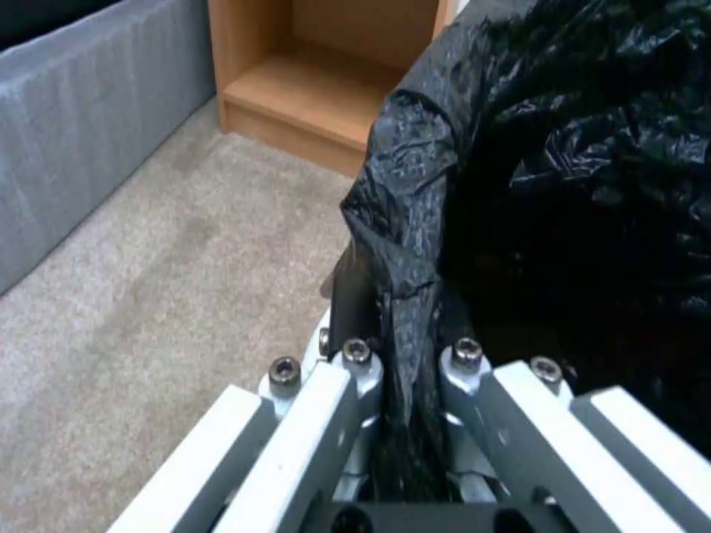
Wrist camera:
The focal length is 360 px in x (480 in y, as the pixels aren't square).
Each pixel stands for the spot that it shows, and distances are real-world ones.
Euclidean distance the point at (260,252) to the point at (288,199):
11.1 centimetres
camera-to-point at (348,146) distance:
66.5 centimetres
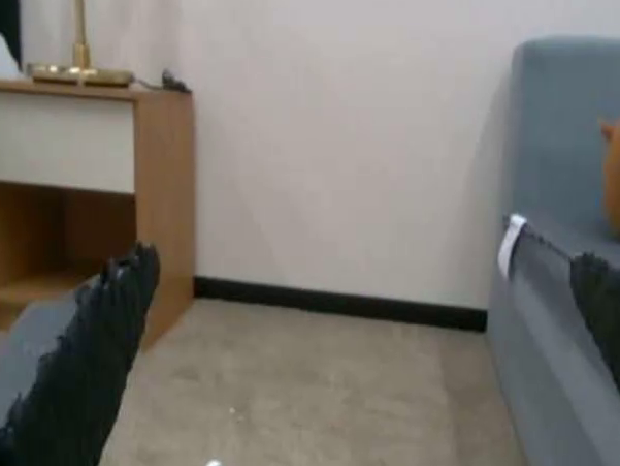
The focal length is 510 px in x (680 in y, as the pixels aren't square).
Euclidean distance the point at (495,210) to the point at (113,55):
109.5 centimetres
camera-to-point at (350,106) distance:
135.0 centimetres
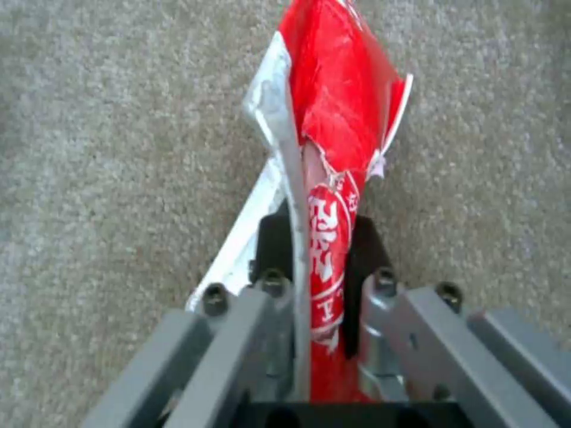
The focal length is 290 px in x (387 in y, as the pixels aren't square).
Euclidean distance the point at (379,228) to the carpet at (119,148):
12.7 centimetres
camera-to-point at (180,297) distance:
12.5 centimetres
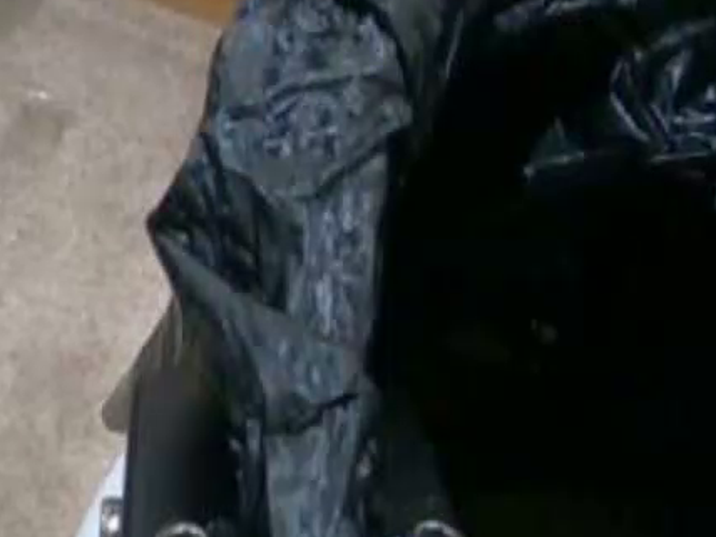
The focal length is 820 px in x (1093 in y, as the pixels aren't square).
Euclidean distance the trash bin at (651,178) to the point at (250,367):
13.3 centimetres
camera-to-trash bin at (651,178) distance:
20.8 centimetres
